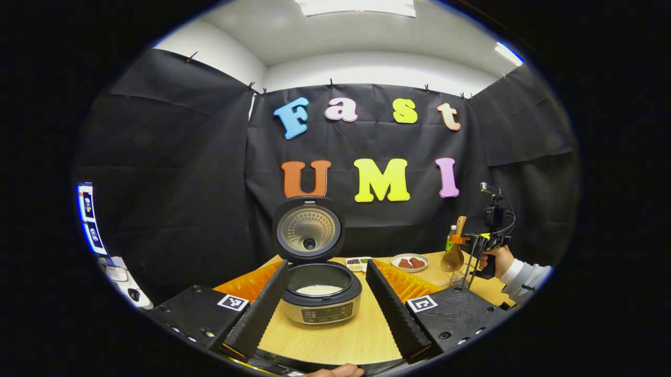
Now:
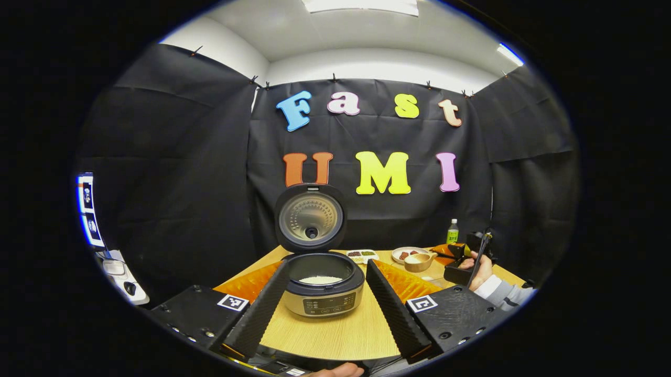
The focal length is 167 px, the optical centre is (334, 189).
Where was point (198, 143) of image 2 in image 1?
[196, 152]
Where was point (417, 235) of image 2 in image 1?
[417, 242]
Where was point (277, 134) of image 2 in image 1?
[274, 142]
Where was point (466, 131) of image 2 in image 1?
[465, 135]
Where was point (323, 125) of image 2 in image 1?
[320, 132]
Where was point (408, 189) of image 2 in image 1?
[407, 196]
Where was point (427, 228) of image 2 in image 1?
[427, 234]
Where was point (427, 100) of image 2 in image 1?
[425, 104]
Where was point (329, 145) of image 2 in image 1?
[327, 152]
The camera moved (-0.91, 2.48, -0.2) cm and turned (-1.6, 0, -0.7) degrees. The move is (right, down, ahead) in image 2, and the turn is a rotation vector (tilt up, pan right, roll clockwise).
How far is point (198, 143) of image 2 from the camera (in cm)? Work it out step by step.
Same point in image 1: (196, 152)
Lens distortion: too large to triangulate
Depth by eye ~ 63.3 cm
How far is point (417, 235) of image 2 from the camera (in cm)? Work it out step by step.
Same point in image 1: (417, 242)
Lens distortion: too large to triangulate
Depth by eye ~ 89.5 cm
